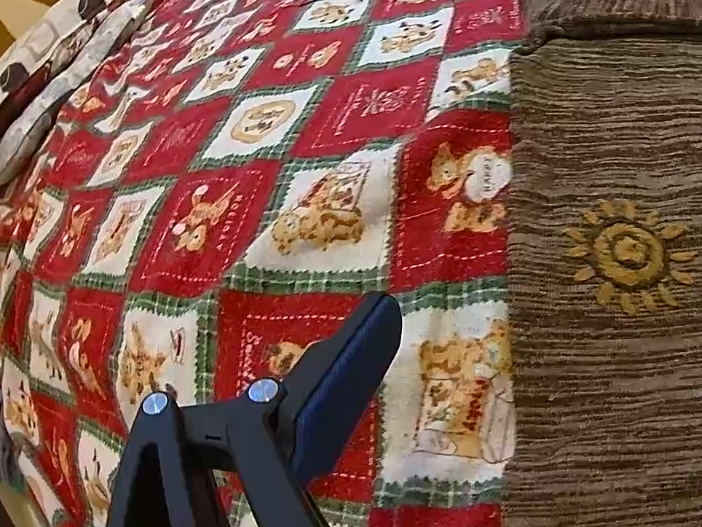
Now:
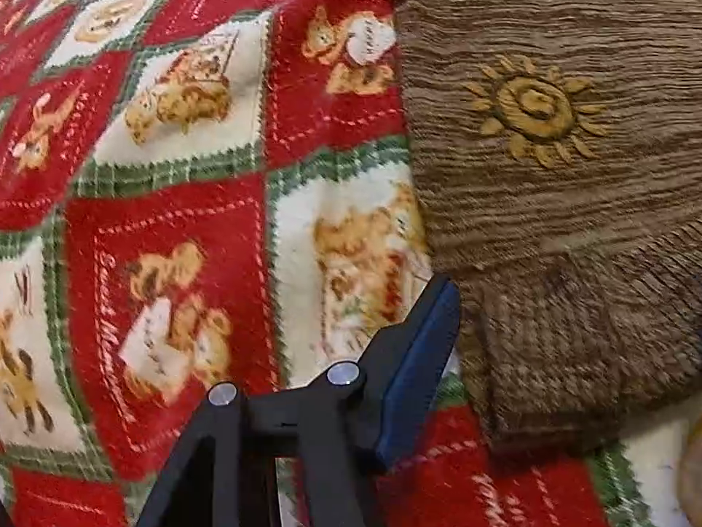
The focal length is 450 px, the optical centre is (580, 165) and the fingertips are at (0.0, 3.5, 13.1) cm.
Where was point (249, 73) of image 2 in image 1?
[379, 205]
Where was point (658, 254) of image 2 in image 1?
out of view
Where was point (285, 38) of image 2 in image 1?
[410, 175]
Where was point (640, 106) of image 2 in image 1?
out of view
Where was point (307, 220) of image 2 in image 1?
[415, 342]
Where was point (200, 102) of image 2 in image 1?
[336, 227]
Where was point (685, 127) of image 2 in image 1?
out of view
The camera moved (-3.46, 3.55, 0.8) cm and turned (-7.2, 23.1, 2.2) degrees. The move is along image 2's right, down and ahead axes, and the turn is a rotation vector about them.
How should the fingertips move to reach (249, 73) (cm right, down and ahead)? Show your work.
Same point in image 1: (379, 205)
Lens distortion: too large to triangulate
Depth by eye: about 12.9 cm
Right of the camera: about -12.1 cm
Down from the camera: about -3.4 cm
Offset = (right, down, depth) - fingertips = (-12.1, -3.4, 12.9) - (0.0, 3.5, 13.1) = (-12.1, -6.9, -0.2) cm
Would the fingertips close on that exact spot? no
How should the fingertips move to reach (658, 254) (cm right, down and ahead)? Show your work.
Same point in image 1: out of view, so can't triangulate
Depth by eye: about 14.2 cm
Right of the camera = (x - centre x) * depth / focal length = (658 - 580) * 14.2 / 450 = 2.5 cm
Down from the camera = (y - centre y) * depth / focal length = (254 - 165) * 14.2 / 450 = 2.8 cm
Offset = (right, down, depth) - fingertips = (2.5, 2.8, 14.2) - (0.0, 3.5, 13.1) = (2.5, -0.7, 1.1) cm
Would the fingertips close on that exact spot? maybe
